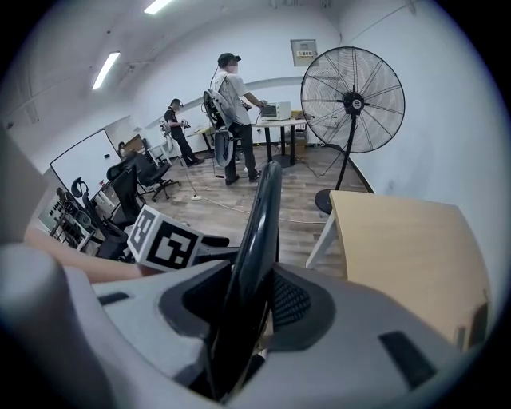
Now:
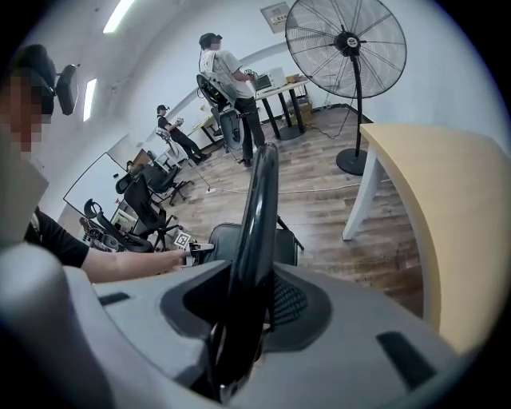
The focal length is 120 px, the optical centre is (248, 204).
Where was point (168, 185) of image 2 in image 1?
[156, 180]
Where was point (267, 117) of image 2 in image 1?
[264, 141]
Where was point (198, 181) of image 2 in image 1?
[185, 184]
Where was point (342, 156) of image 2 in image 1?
[321, 194]
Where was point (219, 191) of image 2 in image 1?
[204, 200]
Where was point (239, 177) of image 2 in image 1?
[226, 192]
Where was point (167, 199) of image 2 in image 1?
[150, 193]
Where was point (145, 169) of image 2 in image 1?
[137, 157]
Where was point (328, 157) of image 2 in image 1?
[309, 193]
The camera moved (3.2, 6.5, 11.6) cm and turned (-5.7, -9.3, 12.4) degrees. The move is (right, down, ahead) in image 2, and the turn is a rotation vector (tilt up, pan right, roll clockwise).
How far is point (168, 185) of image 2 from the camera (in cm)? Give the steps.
In image 1: (156, 180)
Lens distortion: too large to triangulate
Depth by eye ~ 203.4 cm
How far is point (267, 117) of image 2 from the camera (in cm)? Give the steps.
In image 1: (264, 141)
Lens distortion: too large to triangulate
Depth by eye ~ 243.3 cm
